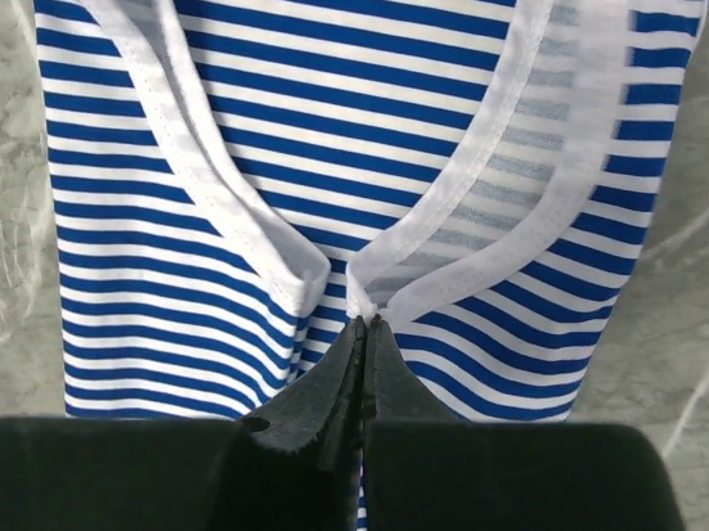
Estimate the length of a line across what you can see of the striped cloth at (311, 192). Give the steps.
Real span ≈ 20.2 cm
Opposite edges: (53, 192), (656, 192)
Span in the image = 656 − 53 = 603 px
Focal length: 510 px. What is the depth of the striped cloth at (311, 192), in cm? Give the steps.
Distance from the camera = focal length × real span ÷ span in the image = 510 × 20.2 ÷ 603 = 17.1 cm
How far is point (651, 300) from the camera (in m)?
0.175
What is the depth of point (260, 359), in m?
0.189
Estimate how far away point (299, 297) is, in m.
0.170
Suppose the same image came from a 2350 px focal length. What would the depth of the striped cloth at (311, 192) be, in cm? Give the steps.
Distance from the camera = focal length × real span ÷ span in the image = 2350 × 20.2 ÷ 603 = 78.7 cm
